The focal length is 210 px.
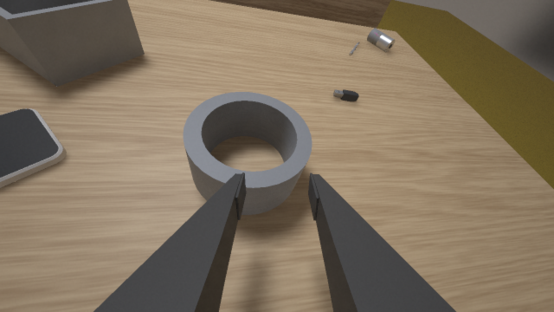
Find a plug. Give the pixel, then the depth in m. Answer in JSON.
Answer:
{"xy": [346, 95], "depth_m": 0.295}

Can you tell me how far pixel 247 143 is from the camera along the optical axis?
8.72 inches

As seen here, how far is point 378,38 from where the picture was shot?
0.430m

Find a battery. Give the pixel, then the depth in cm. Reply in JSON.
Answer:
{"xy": [380, 40], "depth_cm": 42.8}

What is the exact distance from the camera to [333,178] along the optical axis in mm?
215

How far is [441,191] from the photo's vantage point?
0.232 metres

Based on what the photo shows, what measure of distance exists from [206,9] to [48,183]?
1.268 feet

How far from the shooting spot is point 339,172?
221mm

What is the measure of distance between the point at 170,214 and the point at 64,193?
0.080 metres

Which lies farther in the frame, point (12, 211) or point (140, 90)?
point (140, 90)

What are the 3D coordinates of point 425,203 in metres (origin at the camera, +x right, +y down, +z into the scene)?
(0.155, 0.049, 0.218)

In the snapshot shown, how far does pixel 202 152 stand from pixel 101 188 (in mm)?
93

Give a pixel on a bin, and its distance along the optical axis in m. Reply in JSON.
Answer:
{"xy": [68, 35], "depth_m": 0.207}

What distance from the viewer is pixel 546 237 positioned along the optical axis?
0.221m

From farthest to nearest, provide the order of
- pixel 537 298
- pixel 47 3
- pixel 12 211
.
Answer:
1. pixel 47 3
2. pixel 537 298
3. pixel 12 211

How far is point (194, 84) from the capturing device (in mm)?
263

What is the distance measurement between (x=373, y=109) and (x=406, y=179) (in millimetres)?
118

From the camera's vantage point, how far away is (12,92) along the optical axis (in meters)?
0.205

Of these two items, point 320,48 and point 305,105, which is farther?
point 320,48

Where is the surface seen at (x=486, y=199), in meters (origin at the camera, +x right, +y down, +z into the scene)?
(0.238, 0.050, 0.237)
